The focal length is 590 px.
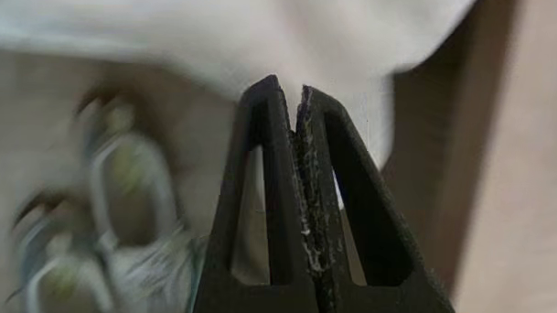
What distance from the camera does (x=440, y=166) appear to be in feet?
0.679

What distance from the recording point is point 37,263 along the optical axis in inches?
25.00

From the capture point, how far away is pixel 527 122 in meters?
0.190

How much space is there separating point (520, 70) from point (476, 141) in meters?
0.026

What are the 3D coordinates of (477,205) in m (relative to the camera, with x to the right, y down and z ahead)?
(0.063, 0.015, 0.192)

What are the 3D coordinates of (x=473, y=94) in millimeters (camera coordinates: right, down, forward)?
(63, -20, 193)

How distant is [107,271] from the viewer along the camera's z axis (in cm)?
66.2

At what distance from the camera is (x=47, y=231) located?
0.645 metres

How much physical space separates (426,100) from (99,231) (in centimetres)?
52.7

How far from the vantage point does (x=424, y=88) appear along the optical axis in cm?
21.6

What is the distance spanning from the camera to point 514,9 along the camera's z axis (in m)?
0.180

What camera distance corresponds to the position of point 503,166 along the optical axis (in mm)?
191

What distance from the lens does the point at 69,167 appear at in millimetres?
671

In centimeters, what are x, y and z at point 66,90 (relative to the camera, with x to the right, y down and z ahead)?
(-24.3, -7.6, 66.6)
